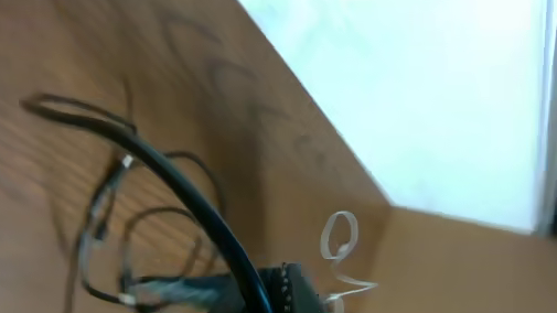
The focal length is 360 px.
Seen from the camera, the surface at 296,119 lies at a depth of 65 cm.
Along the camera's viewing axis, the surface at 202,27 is 46 cm out.
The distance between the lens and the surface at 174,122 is 45 cm.
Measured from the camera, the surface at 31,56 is 32 cm away.
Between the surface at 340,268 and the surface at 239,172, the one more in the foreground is the surface at 239,172.
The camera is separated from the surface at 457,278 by 92 cm.
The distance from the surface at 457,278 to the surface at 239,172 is 69 cm.
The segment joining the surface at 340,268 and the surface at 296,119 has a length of 43 cm.
